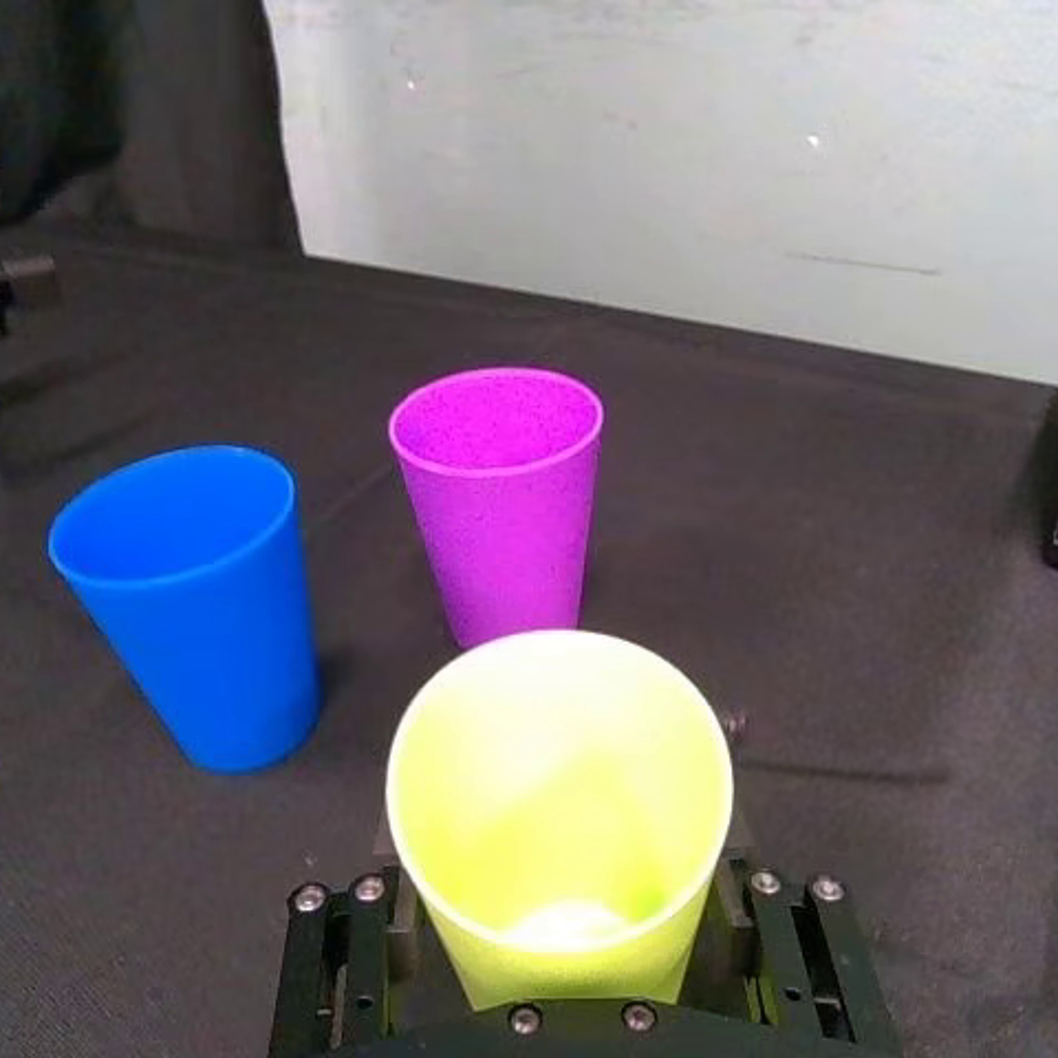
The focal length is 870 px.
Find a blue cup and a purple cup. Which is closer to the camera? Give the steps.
Blue cup: pixel (175, 549), depth ≈ 26.4 cm
Purple cup: pixel (499, 441), depth ≈ 29.8 cm
Depths: 26.4 < 29.8
Closer: blue cup
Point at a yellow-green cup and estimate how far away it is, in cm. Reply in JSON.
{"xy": [563, 761], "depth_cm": 17.6}
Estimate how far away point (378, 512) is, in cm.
37.0
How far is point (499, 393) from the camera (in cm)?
29.1
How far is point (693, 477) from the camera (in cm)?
37.3
